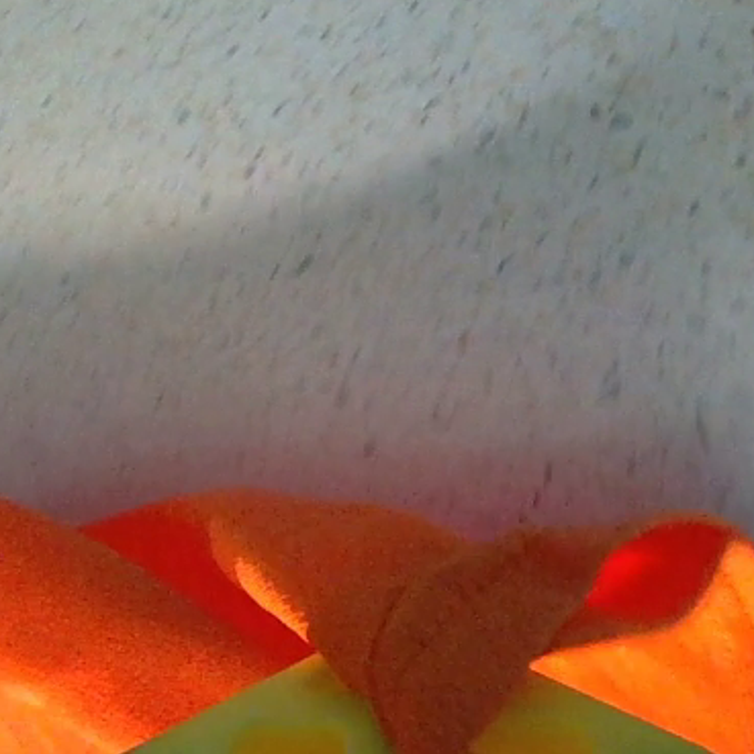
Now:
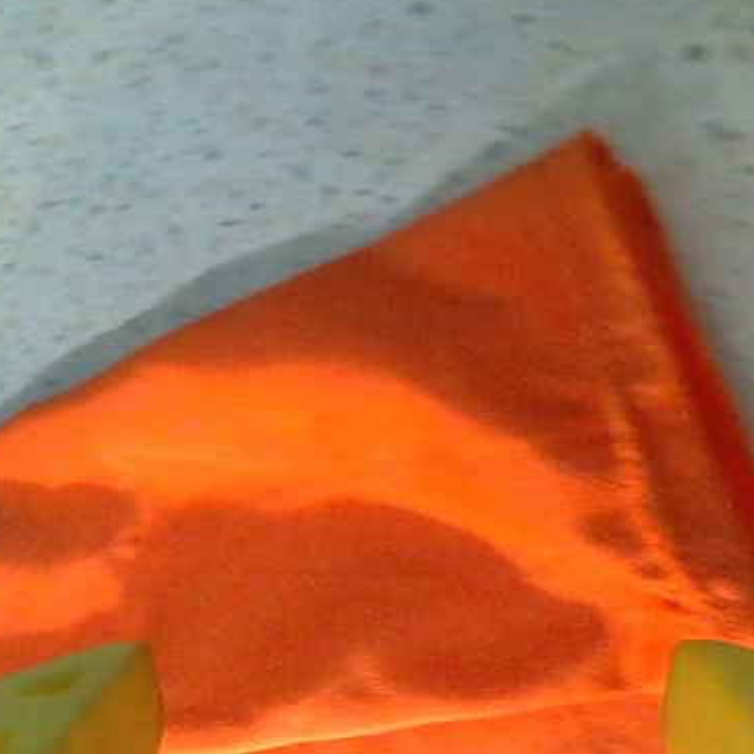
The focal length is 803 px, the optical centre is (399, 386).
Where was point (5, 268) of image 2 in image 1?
[227, 51]
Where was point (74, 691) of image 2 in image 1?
on the gripper
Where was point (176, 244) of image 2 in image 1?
[413, 16]
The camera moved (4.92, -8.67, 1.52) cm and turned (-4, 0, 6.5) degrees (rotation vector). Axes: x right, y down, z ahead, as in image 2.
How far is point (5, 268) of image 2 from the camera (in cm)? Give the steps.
In image 1: (227, 51)
Lens distortion: small
With the camera's turn undone = (227, 51) rotated by (4, 0, -6.5) degrees = (180, 6)
Shift in y = 6 − 268 = -262 px
Pixels from centre = 6 − 386 = -380 px
Depth = (focal length × move down − pixels from centre × move ahead) / shift = (803 × (-8.67) − (-380) × 1.52) / (-262) = (-6962.01 − (-577.6)) / (-262) = -6384.41 / (-262) = 24.4 cm
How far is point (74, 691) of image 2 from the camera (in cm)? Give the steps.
In image 1: it moves with the camera, so can't triangulate
Depth ≈ 7.7 cm
